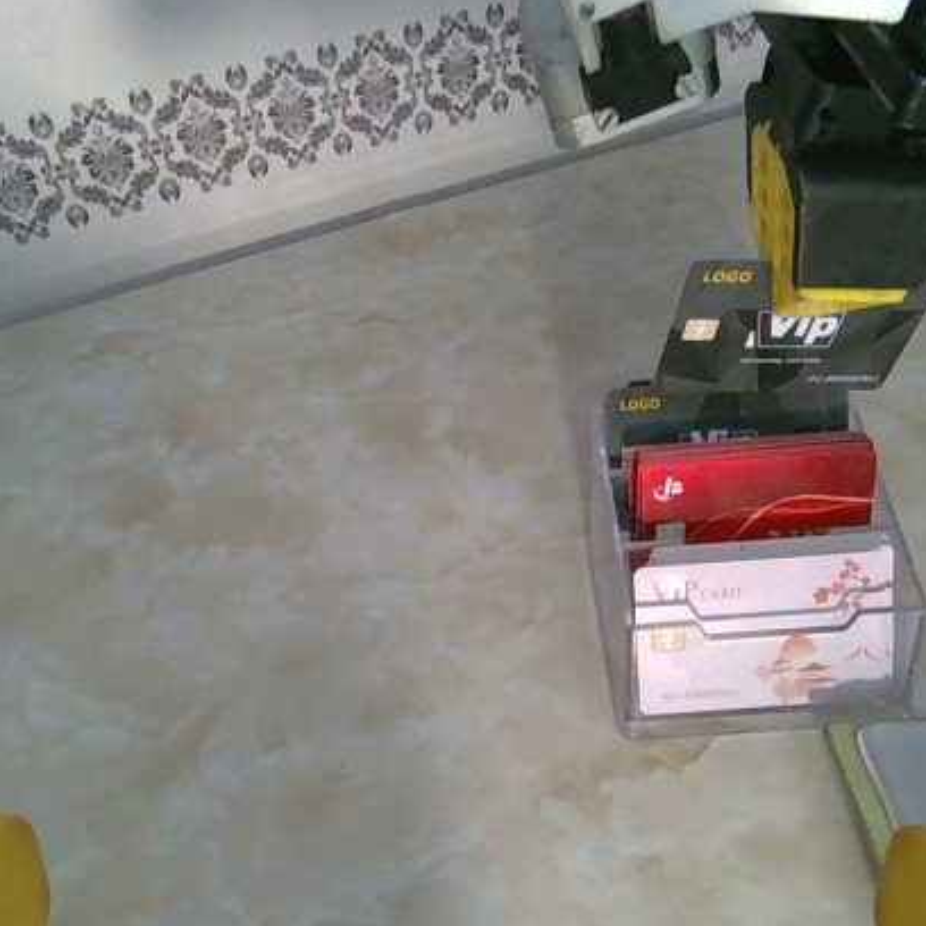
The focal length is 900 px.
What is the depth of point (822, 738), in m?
0.321
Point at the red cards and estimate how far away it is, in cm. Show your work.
Location: (752, 484)
Edge pixels: (628, 498), (875, 479)
Span in the image = √((875 - 628)² + (498 - 479)²) = 248 px
True span ≈ 9.1 cm
Depth = focal length × true span / span in the image = 900 × 9.1 / 248 = 33.0 cm
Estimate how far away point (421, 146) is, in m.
0.624
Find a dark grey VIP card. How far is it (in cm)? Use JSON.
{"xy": [775, 352], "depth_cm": 31.1}
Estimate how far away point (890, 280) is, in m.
0.245
